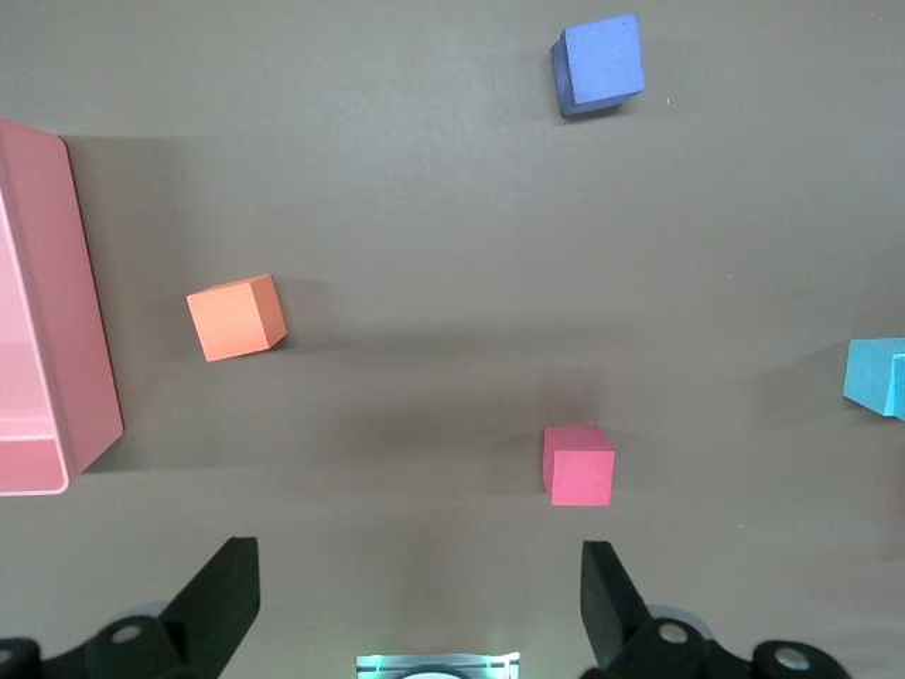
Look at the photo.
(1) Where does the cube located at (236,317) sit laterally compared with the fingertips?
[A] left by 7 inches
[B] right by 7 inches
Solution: A
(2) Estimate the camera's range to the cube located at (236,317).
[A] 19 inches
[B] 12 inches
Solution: A
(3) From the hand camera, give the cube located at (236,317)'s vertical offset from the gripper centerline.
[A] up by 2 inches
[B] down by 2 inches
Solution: A
